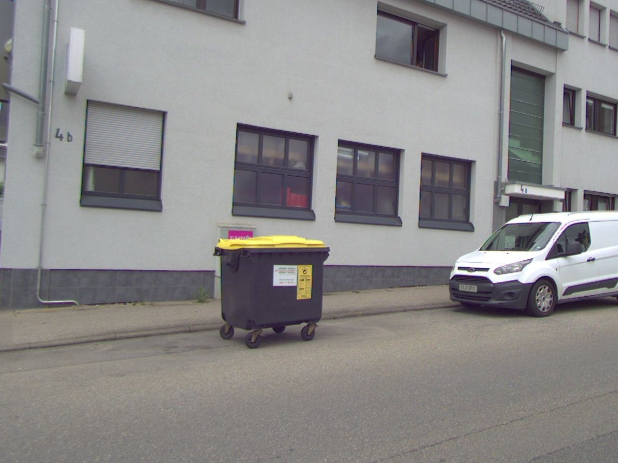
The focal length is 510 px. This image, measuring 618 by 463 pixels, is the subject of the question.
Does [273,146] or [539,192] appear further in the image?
[539,192]

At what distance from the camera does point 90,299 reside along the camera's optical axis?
9.23 metres

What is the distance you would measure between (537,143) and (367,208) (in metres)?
6.58

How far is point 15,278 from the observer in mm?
8585

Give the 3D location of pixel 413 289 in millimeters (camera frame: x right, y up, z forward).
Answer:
(2330, -1229, 11308)

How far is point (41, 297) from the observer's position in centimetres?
875

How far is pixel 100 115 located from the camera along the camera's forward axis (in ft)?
30.4

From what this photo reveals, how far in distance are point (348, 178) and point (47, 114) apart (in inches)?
245

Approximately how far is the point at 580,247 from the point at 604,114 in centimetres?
1000

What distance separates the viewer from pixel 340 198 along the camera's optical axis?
12.0m

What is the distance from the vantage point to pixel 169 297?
9766 mm

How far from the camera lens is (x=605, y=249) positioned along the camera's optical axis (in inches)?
375

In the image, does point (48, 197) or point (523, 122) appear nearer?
point (48, 197)

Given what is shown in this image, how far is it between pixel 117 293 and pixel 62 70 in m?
3.76

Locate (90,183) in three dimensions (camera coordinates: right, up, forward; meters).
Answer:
(-3.91, 0.83, 9.27)

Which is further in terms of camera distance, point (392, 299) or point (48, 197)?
point (392, 299)

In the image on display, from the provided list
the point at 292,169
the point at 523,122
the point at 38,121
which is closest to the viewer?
the point at 38,121

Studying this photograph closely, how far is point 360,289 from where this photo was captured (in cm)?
1122

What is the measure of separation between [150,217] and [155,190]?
21.6 inches

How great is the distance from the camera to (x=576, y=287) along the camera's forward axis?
9.09 m

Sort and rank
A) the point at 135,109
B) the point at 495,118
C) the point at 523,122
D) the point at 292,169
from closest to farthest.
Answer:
1. the point at 135,109
2. the point at 292,169
3. the point at 495,118
4. the point at 523,122

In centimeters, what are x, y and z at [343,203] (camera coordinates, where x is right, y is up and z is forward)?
(82, 64, 1191)

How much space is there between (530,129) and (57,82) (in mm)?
12814
